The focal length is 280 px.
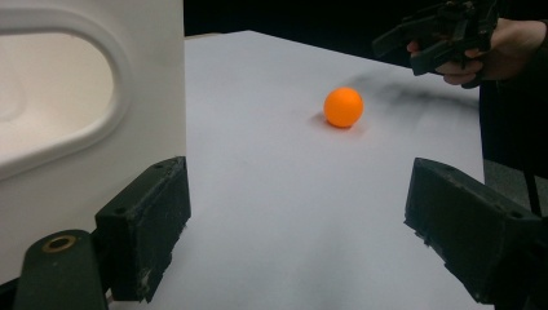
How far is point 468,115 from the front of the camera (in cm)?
36.8

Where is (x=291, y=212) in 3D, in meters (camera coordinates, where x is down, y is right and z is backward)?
(0.038, 0.011, -0.186)

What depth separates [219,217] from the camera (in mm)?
175

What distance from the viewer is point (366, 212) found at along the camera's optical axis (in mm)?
194

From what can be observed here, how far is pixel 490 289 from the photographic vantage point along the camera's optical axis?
0.221 feet

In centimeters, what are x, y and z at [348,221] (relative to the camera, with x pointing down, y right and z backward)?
(4.4, 4.9, -18.5)

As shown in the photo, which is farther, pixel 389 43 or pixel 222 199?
pixel 389 43

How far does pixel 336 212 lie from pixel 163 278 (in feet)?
0.370

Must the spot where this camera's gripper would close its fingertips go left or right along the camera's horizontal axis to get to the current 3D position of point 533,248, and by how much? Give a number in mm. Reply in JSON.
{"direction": "right", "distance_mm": 50}

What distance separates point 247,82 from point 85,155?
0.297m

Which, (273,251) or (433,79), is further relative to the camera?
(433,79)

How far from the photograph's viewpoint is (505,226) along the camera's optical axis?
0.208 feet

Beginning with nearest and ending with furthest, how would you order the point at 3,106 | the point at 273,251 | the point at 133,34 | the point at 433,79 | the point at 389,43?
the point at 133,34, the point at 273,251, the point at 3,106, the point at 389,43, the point at 433,79

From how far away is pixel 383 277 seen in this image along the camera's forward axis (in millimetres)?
153

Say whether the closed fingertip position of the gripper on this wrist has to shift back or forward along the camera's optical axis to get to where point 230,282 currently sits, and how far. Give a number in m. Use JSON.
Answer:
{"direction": "forward", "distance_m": 0.027}

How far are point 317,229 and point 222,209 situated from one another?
61 mm

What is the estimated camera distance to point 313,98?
0.351 m

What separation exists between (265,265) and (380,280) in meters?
0.063

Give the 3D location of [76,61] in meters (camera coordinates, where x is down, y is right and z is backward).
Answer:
(-0.060, -0.126, -0.178)

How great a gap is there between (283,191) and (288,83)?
223mm

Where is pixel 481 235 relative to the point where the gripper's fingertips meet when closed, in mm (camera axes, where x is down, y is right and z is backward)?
(13, 42, 44)

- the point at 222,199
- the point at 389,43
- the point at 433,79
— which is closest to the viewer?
the point at 222,199

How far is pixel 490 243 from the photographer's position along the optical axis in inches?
2.63

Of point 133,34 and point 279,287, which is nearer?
point 133,34

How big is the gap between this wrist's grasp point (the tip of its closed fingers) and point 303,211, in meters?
0.082

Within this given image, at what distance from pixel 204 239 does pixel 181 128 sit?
70mm

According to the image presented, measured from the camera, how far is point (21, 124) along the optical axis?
219 mm
